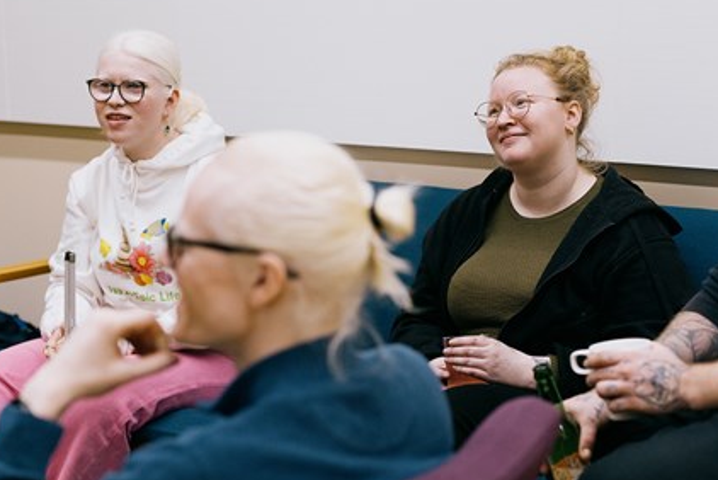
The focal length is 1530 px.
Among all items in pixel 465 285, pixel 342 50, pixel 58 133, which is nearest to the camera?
pixel 465 285

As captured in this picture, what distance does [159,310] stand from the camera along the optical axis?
3559 mm

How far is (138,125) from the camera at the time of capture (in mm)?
3551

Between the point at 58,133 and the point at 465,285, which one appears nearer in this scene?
the point at 465,285

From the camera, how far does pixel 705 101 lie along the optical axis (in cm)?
326

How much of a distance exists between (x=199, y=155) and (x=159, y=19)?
2.32 feet

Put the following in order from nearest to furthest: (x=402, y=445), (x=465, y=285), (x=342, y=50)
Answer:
(x=402, y=445) < (x=465, y=285) < (x=342, y=50)

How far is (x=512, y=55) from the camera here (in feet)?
10.9

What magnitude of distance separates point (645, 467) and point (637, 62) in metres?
1.31

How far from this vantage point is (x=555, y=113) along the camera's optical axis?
313 centimetres

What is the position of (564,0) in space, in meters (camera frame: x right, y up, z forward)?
(0.46, 0.54, 3.43)

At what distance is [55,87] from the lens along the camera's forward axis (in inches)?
174

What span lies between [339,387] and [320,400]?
0.03 metres

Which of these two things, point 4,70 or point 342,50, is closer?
point 342,50

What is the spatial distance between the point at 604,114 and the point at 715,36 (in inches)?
12.2

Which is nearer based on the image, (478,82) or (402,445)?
(402,445)

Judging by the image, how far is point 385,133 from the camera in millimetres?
3765

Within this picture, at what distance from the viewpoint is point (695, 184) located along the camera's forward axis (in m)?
3.34

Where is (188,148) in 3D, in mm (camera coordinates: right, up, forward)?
(-396, 211, 3577)

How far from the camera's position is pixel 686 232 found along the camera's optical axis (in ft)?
10.5

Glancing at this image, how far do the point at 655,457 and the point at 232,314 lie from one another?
35.0 inches

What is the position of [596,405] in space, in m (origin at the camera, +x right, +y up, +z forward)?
(0.40, -0.28, 2.55)

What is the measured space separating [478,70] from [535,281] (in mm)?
683
